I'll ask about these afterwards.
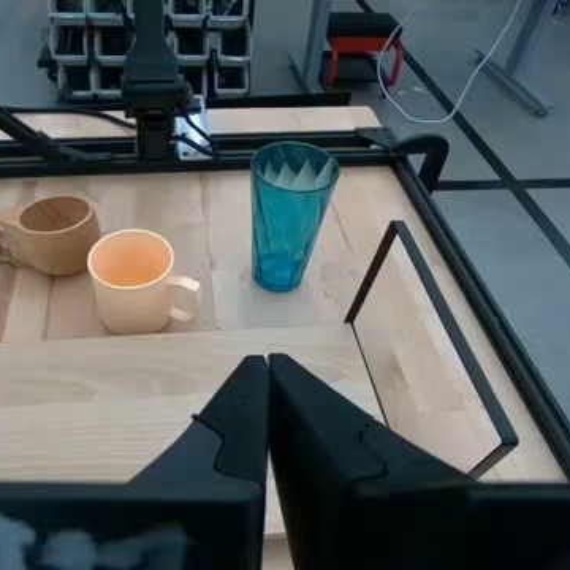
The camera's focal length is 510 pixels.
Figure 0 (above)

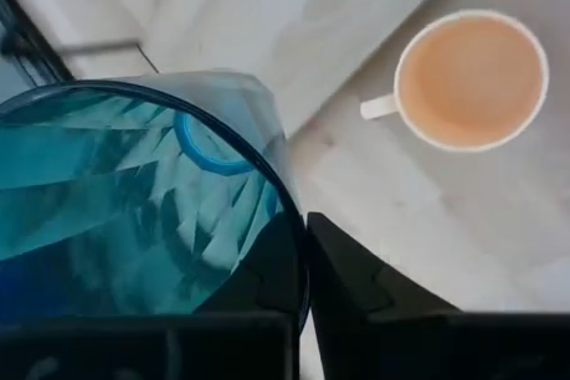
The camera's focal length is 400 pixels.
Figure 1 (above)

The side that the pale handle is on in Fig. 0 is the left.
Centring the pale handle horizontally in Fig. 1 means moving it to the left.
